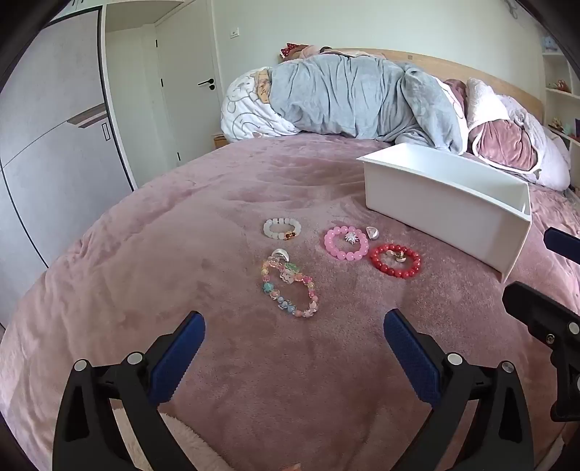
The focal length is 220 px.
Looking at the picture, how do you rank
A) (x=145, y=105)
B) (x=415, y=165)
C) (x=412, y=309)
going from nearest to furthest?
(x=412, y=309) < (x=415, y=165) < (x=145, y=105)

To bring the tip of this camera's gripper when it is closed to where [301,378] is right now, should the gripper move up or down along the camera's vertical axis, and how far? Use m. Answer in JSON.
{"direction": "down", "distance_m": 0.081}

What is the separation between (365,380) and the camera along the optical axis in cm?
16.7

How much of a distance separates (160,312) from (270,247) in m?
0.184

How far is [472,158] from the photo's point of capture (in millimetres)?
543

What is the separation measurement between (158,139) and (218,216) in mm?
2344

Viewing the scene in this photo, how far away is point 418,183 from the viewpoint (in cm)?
27.9

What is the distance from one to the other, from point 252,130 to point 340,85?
0.436 m

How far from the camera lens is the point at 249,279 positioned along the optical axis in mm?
280

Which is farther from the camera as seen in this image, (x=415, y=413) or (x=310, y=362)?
(x=310, y=362)

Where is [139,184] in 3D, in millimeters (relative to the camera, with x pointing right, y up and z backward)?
(-1604, 692, -1860)

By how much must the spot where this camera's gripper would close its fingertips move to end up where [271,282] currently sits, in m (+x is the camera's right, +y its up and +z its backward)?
(-0.025, -0.005, -0.143)

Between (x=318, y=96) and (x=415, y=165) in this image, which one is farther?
(x=318, y=96)

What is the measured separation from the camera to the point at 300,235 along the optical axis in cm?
35.1

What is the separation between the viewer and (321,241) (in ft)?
1.099

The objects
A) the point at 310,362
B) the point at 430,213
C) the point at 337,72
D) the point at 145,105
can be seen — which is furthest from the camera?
the point at 145,105

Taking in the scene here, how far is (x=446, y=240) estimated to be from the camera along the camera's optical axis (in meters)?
0.285

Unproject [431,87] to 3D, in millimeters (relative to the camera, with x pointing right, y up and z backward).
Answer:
(498, 584, -517)

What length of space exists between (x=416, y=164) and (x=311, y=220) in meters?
0.276

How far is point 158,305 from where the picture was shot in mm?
246

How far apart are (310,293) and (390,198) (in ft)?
0.717

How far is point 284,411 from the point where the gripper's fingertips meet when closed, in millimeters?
106

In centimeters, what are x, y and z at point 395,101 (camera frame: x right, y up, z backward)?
(40.5, 58.2, -66.0)

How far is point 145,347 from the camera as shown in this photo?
19.9 cm

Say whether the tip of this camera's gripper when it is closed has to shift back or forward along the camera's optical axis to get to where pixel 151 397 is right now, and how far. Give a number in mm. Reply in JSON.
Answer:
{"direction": "back", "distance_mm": 79}

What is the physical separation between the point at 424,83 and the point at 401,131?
0.767 feet

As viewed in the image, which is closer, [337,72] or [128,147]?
[337,72]
